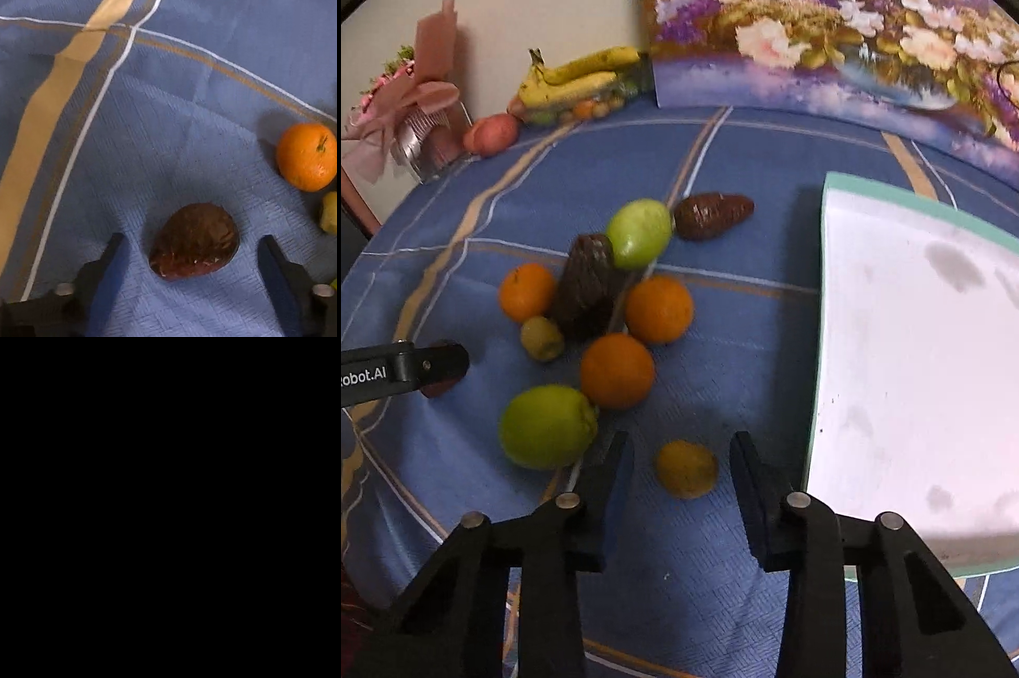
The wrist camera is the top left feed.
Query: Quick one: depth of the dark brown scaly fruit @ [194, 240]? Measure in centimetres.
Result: I'd estimate 11.1 centimetres.
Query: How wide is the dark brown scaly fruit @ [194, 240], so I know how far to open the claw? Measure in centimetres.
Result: It's about 4.1 centimetres across.
